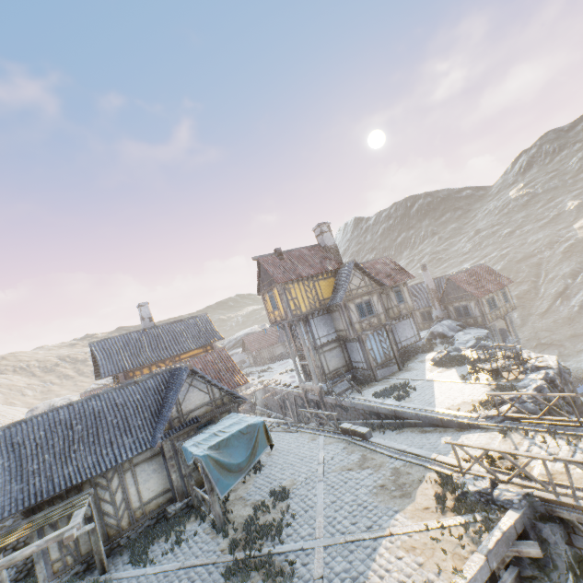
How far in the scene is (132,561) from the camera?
11.5 meters

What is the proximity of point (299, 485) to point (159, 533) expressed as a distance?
6152 mm

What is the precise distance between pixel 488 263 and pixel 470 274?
44.1 meters

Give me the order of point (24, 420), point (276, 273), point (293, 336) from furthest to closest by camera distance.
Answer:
point (293, 336)
point (276, 273)
point (24, 420)

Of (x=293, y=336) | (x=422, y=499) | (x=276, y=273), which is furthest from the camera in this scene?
(x=293, y=336)

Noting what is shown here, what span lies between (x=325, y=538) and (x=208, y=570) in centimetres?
409

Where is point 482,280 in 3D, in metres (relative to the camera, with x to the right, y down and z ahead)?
(21.40, -1.21, 33.15)

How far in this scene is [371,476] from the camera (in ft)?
39.6

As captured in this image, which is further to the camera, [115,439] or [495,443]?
[115,439]

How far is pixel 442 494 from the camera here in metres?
9.66

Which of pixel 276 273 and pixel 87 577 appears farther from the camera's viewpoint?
pixel 276 273

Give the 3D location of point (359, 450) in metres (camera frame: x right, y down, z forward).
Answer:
(3.31, 7.74, 14.33)

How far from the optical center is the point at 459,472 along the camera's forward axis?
10269 mm

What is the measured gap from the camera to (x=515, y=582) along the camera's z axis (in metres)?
7.81

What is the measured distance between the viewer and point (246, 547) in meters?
10.2

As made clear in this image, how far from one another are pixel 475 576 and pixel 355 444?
8.12 meters

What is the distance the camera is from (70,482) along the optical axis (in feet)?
39.2

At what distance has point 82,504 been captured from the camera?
1063 centimetres

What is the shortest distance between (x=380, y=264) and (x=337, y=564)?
25.0 m

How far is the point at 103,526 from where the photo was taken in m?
12.5

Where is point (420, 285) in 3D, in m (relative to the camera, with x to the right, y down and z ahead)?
(17.15, -0.70, 39.26)

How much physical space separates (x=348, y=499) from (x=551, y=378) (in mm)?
12460

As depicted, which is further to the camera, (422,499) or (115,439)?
(115,439)
